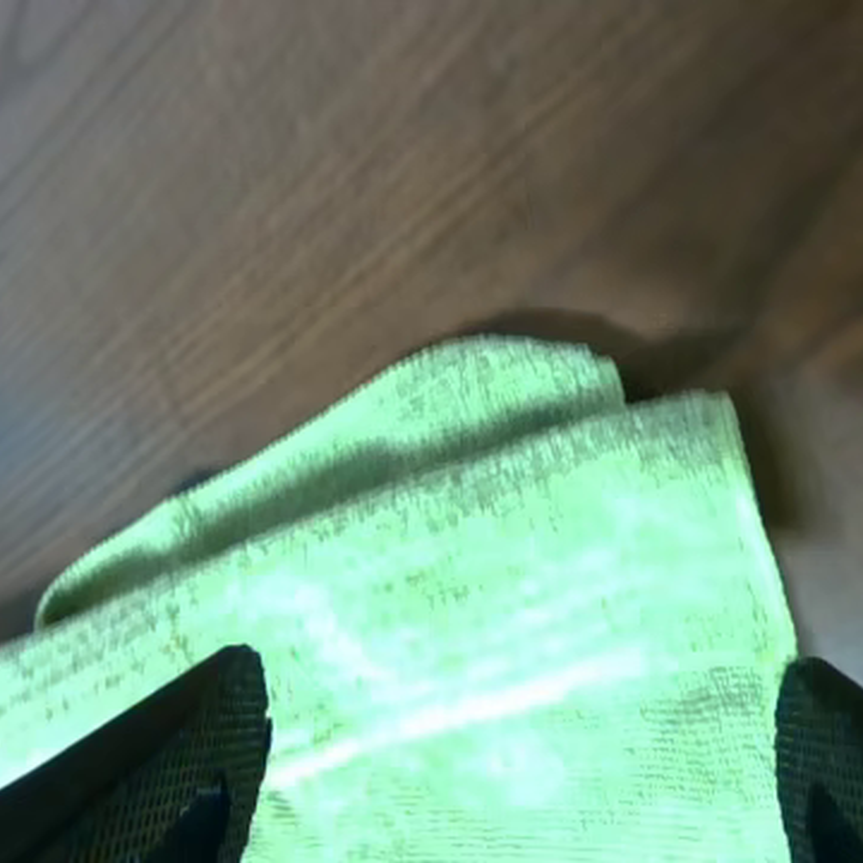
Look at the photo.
remaining TCP advance to the cloth at x=480, y=559 ... 7.5 cm.
lateral correction for the cloth at x=480, y=559 ... Left: 0.9 cm.
